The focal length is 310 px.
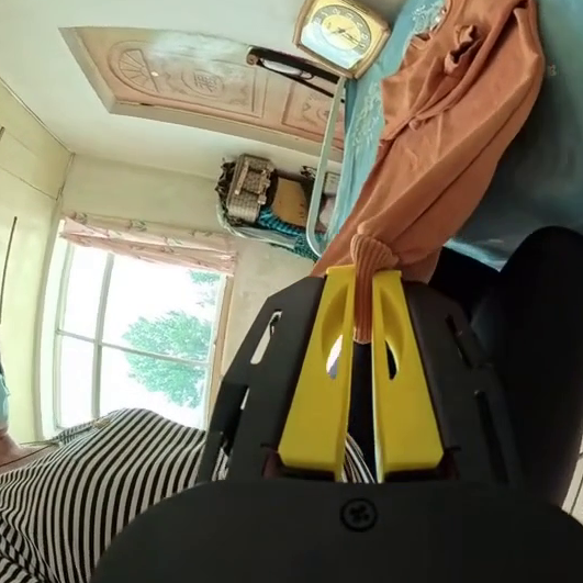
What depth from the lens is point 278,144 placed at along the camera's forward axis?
107.18 inches

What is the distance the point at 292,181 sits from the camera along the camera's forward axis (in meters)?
3.212

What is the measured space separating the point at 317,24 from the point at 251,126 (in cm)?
157.3

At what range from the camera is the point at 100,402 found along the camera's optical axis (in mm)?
3916

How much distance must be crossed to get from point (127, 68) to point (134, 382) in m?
3.647

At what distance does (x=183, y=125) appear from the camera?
2.630 m

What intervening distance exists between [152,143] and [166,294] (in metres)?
1.836

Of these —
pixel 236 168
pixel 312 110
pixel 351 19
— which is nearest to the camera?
pixel 351 19

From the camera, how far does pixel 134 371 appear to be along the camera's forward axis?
396.0cm

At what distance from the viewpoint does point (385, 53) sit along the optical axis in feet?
3.552

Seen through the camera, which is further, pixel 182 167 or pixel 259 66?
pixel 182 167

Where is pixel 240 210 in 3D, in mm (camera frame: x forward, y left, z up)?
(3059, 526, 804)

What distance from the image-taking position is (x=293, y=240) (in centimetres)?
334.1

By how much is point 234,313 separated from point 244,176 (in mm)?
1683

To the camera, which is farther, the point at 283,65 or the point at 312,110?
the point at 312,110

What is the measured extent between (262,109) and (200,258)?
198.6cm

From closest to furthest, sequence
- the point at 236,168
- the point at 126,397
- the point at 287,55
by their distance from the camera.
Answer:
the point at 287,55
the point at 236,168
the point at 126,397

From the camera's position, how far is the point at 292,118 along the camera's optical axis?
7.818ft

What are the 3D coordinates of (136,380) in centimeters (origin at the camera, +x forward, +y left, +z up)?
(396.9, 215.9, -119.8)

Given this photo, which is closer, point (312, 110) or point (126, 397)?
point (312, 110)

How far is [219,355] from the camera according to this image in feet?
12.609

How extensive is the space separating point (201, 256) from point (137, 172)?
140.0 cm

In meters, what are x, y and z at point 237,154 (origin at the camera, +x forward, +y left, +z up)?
(3.052, 0.606, 1.407)
